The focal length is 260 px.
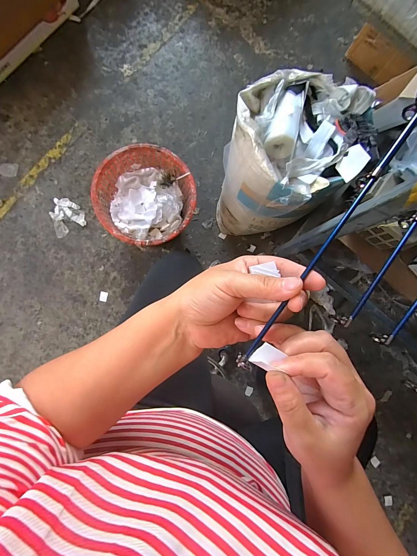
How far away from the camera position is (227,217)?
37.86 inches

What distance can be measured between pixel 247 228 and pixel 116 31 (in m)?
0.930

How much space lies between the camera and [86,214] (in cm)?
96.4

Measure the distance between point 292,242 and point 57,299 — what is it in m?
0.838

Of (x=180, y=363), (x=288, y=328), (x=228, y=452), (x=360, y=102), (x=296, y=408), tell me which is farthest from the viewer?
(x=360, y=102)

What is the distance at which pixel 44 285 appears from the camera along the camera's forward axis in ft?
3.123

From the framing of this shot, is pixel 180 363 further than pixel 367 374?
No

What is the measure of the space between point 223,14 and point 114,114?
62.5 cm

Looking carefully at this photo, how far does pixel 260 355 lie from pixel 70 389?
0.170 metres

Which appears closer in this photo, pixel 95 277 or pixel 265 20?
pixel 95 277

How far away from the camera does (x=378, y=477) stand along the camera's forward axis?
1.025 meters

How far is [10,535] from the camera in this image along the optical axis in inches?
5.03

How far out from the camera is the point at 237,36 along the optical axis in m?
1.078

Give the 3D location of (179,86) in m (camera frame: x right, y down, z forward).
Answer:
(-0.114, -0.763, 1.045)

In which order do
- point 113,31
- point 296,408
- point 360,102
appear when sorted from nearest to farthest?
point 296,408
point 360,102
point 113,31

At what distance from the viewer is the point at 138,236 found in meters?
0.758

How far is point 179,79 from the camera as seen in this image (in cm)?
104.6

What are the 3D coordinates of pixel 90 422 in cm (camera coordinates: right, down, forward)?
(-11.0, 13.6, 24.7)

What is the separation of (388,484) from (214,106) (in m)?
1.625

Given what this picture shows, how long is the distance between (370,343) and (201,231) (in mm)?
803

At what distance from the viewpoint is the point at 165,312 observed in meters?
0.227

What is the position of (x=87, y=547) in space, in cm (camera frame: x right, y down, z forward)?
(-6.3, 14.0, 13.7)

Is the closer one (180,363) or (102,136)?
(180,363)
